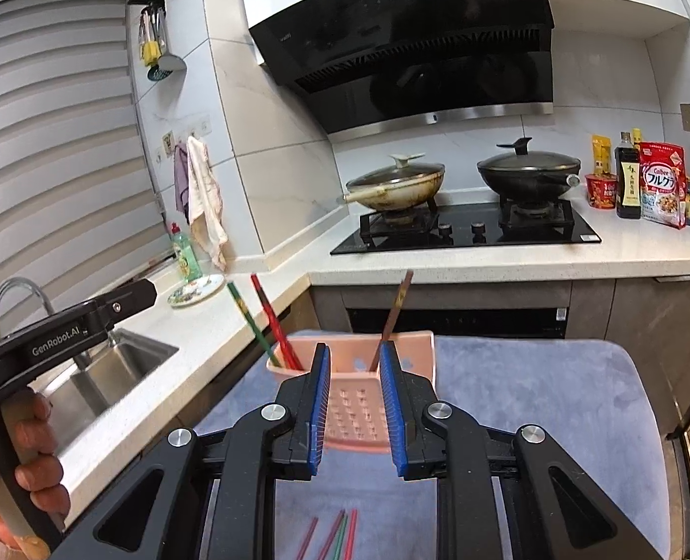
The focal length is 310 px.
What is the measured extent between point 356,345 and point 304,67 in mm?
890

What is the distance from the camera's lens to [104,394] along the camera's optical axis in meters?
0.65

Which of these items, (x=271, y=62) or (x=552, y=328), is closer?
(x=552, y=328)

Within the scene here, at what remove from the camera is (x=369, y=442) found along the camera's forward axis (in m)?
0.35

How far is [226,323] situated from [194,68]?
2.493 feet

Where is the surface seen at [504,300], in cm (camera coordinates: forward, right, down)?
(64.6, 36.8, 4.9)

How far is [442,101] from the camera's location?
2.958 ft

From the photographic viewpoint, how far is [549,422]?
0.31 metres

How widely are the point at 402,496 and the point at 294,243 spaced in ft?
2.76

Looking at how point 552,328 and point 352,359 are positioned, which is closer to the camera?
point 352,359

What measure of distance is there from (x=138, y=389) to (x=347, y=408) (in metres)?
0.44

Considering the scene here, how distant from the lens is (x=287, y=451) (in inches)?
2.64

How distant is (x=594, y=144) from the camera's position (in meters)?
0.76

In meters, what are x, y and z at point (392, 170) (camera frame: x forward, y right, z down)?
(0.901, 0.145, -0.337)

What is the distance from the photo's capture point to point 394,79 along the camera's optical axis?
2.864 feet

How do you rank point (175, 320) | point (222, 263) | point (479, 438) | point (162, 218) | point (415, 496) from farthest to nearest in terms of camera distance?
point (162, 218)
point (222, 263)
point (175, 320)
point (415, 496)
point (479, 438)

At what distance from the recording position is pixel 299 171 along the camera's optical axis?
1.05 meters

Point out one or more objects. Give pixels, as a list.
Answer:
- loose chopsticks (336, 552)
